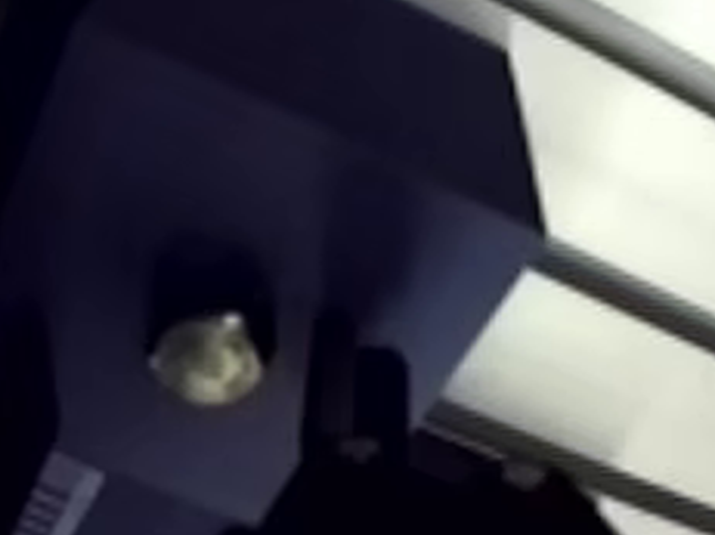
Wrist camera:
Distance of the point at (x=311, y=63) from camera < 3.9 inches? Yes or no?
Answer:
no
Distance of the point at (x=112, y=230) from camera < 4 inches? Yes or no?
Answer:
no
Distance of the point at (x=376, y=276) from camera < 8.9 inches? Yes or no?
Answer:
yes
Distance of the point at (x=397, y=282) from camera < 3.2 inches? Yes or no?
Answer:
no
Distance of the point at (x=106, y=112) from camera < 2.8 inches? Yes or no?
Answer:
no
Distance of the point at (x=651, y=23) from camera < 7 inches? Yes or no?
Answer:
no
